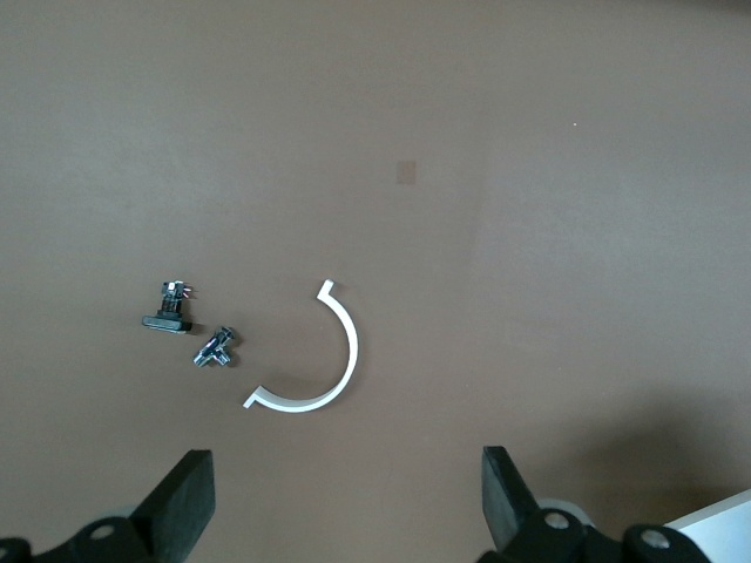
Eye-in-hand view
For alignment with the white curved clip seen at 262,395, would you move the gripper left or right? -> left
what depth is the white curved clip seen at 262,395 at
I need it in millimeters. -> 584
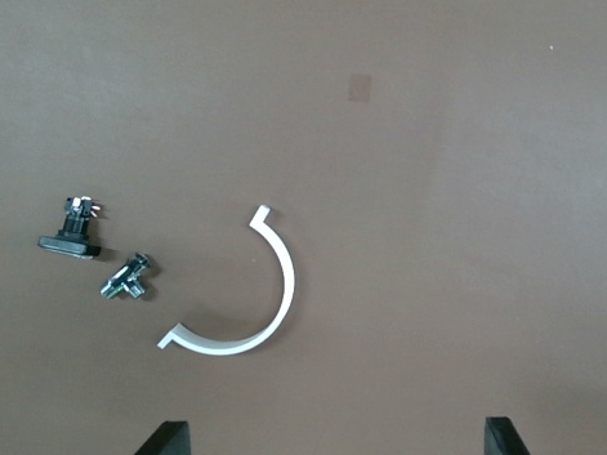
For alignment with the white curved clip seen at 182,335, would you move the gripper left or right? -> left
what depth is the white curved clip seen at 182,335 at
I need it in millimeters. -> 556
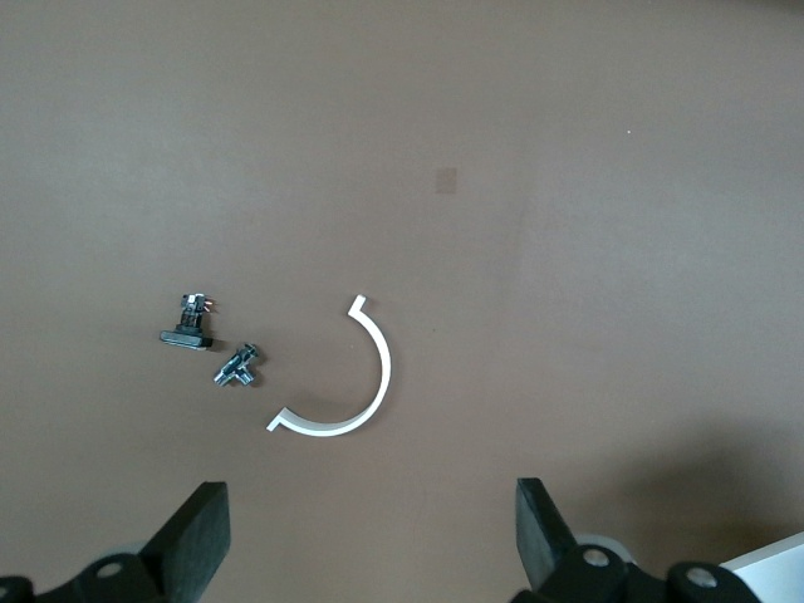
For alignment with the white curved clip seen at 308,427, would you move the gripper left or right? -> left
what depth is the white curved clip seen at 308,427 at
I need it in millimeters. -> 585
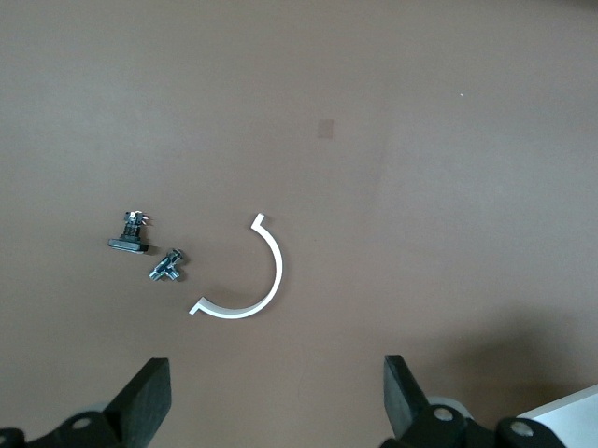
For alignment with the white curved clip seen at 210,308, would you move the gripper left or right? -> left
what depth is the white curved clip seen at 210,308 at
I need it in millimeters. -> 579
